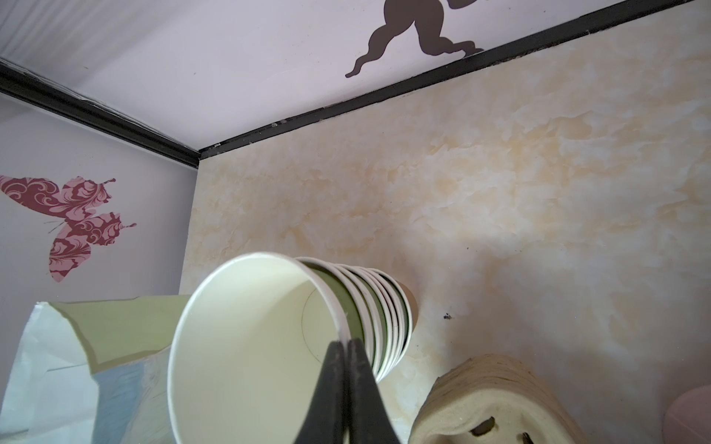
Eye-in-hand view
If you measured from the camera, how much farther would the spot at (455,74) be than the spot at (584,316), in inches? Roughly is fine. 5 inches
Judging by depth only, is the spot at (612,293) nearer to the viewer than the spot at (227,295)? nope
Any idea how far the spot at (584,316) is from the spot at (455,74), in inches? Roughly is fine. 12 inches
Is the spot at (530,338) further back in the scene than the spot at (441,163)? nope
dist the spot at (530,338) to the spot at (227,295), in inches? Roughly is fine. 11 inches
